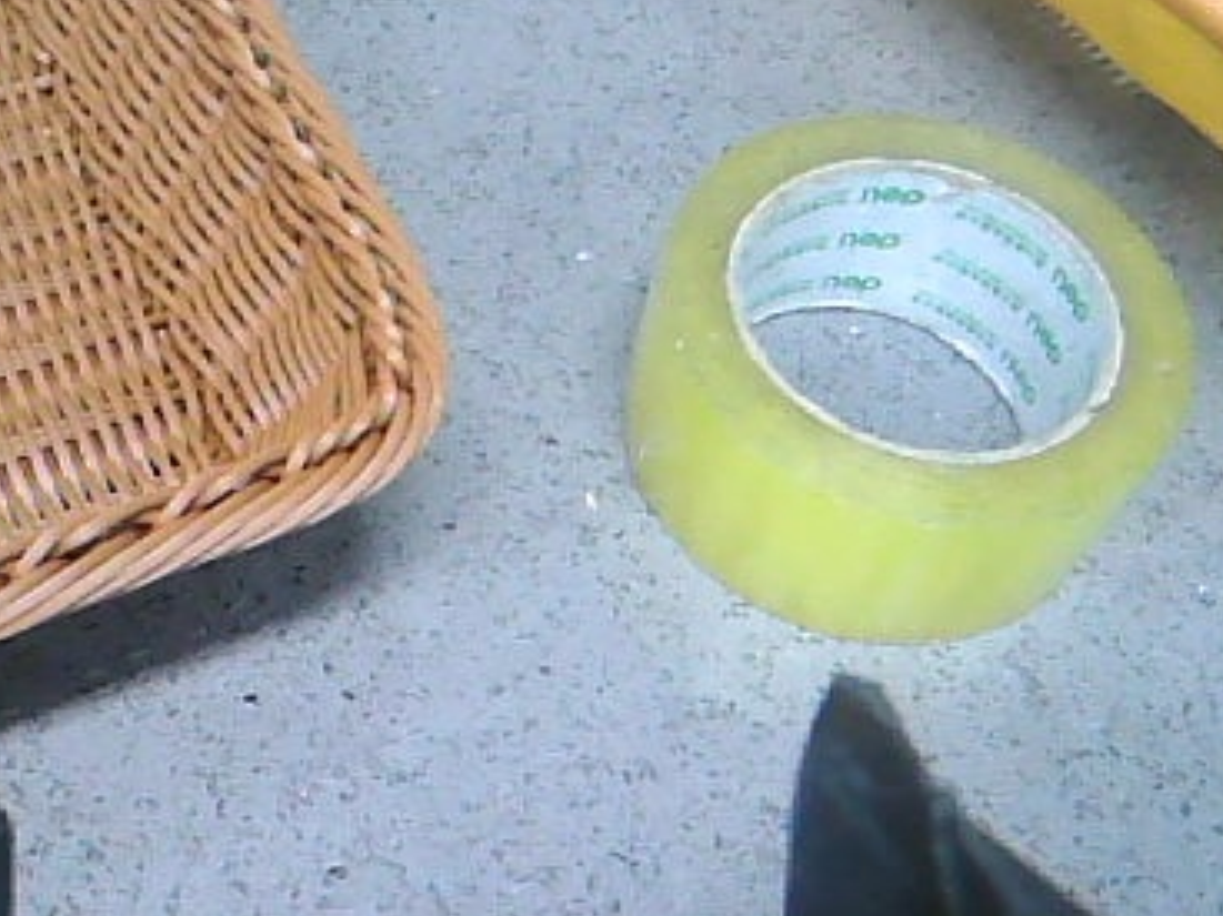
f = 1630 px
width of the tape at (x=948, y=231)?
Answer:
10.3 centimeters.
